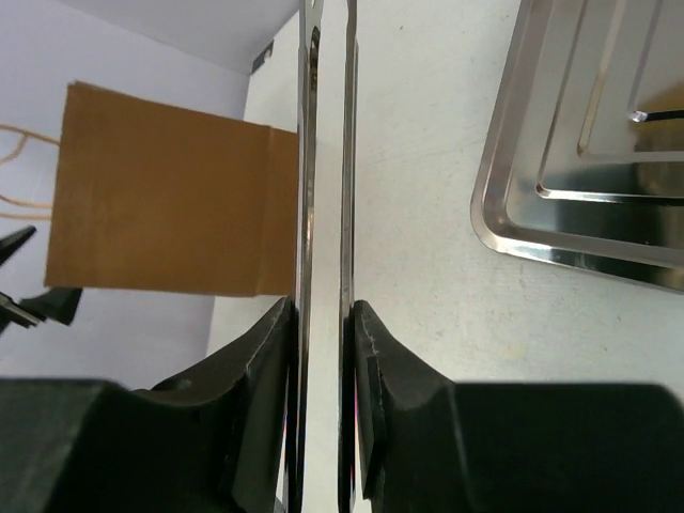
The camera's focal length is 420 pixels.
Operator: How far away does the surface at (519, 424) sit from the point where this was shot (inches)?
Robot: 1.3 inches
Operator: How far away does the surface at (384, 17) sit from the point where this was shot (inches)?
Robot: 18.0 inches
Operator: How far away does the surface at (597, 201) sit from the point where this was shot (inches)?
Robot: 9.2 inches
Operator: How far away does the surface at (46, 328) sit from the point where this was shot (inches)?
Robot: 28.7 inches
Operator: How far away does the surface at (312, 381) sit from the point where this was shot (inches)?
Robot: 18.5 inches
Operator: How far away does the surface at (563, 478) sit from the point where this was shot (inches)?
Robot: 1.2 inches
